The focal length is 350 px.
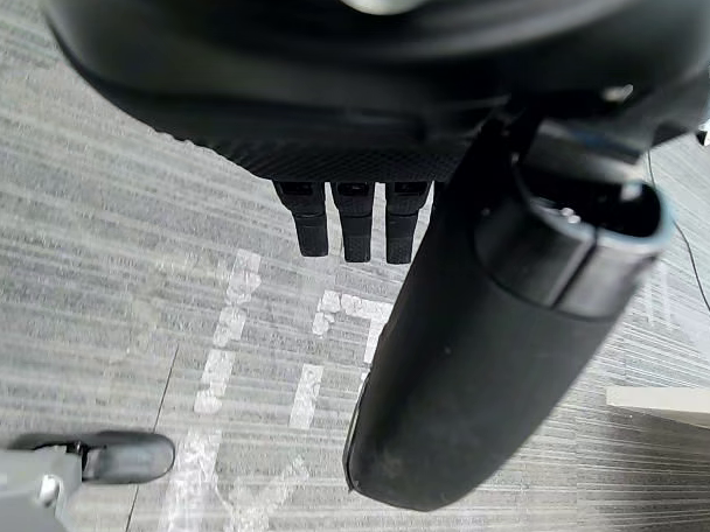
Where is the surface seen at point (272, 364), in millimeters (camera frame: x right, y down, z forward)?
(-136, 165, 589)

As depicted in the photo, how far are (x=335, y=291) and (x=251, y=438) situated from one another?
281mm

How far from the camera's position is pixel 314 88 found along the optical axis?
0.156ft

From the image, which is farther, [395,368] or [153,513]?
[153,513]

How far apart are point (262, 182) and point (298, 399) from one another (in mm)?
386

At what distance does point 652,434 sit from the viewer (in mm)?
962

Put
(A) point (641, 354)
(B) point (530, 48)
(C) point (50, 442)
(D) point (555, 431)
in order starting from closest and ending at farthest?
(B) point (530, 48) → (C) point (50, 442) → (D) point (555, 431) → (A) point (641, 354)

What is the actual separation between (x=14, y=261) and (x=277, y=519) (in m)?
0.525

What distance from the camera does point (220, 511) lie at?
522 mm

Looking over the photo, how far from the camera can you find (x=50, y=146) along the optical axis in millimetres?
530

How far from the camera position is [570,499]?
2.545 feet

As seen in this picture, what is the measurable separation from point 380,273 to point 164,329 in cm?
38.5

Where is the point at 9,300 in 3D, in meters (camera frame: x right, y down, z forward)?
(-0.446, 0.045, 0.475)

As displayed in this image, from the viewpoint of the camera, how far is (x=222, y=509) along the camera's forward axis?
52.4 centimetres

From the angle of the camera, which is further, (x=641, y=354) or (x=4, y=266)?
(x=641, y=354)

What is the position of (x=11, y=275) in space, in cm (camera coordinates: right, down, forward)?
(-44.9, 1.4, 48.2)

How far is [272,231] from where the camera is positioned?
2.073ft

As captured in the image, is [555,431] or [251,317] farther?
[555,431]

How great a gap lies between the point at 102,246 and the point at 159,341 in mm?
157

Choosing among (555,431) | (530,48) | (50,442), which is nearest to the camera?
(530,48)

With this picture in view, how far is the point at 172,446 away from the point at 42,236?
0.343m

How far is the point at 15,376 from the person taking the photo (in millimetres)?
460

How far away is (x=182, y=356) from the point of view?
1.781 ft
